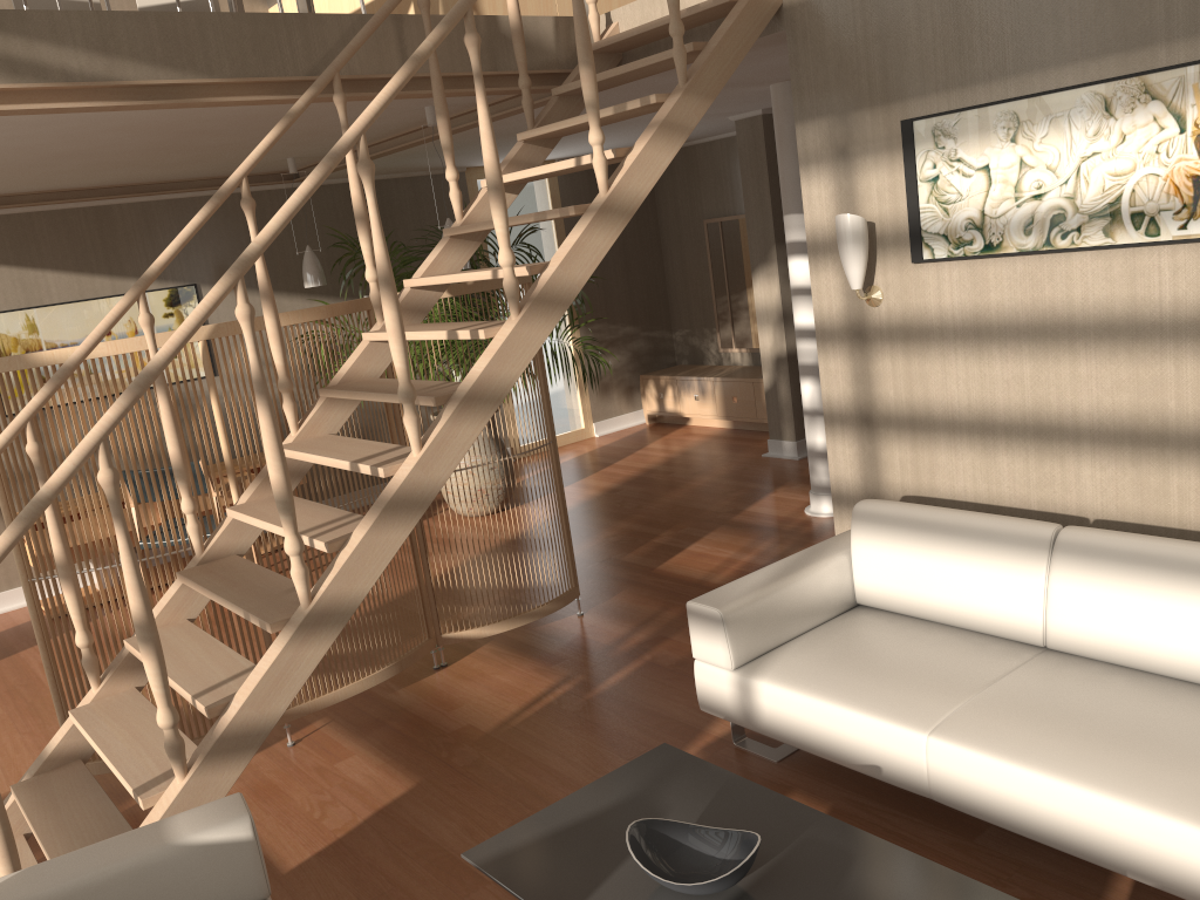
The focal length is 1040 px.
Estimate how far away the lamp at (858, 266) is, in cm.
377.1
